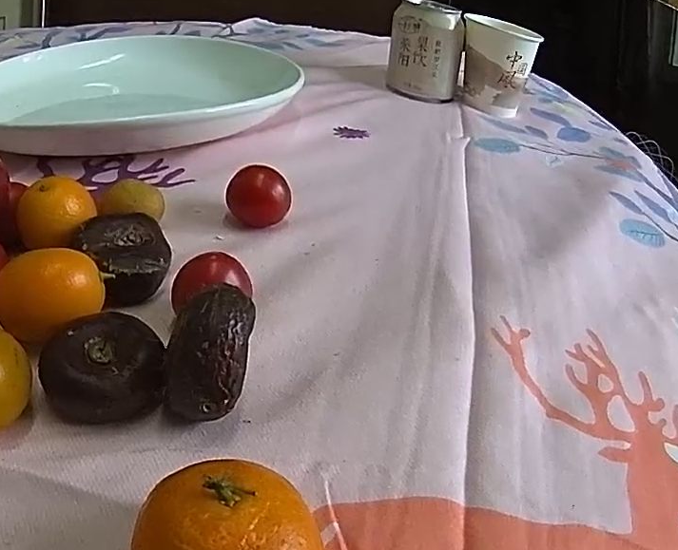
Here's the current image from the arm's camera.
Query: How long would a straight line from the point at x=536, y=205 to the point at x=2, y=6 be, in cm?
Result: 125.8 cm.
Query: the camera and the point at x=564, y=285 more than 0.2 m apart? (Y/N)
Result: Y.
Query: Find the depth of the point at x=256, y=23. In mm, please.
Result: 699 mm.
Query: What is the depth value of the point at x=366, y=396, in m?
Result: 0.196 m.
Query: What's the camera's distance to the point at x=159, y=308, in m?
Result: 0.221 m.
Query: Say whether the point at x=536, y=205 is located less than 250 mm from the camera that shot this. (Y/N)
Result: N.
